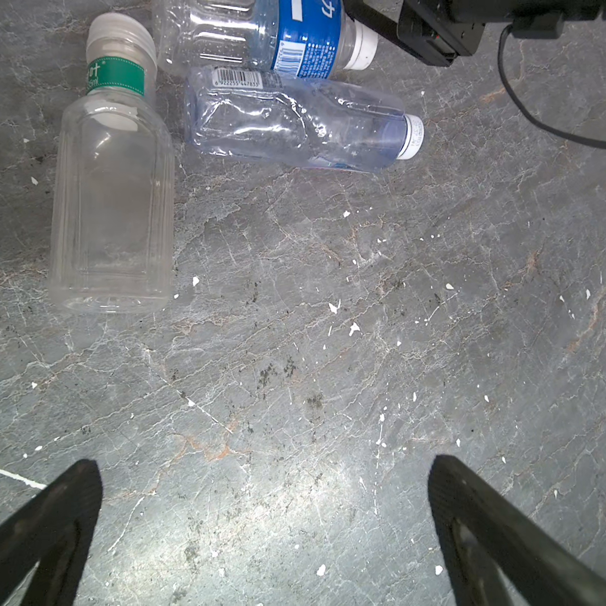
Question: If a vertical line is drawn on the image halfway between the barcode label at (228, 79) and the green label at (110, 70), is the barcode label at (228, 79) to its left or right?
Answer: Right

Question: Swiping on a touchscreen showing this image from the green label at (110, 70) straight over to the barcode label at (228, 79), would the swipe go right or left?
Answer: Right

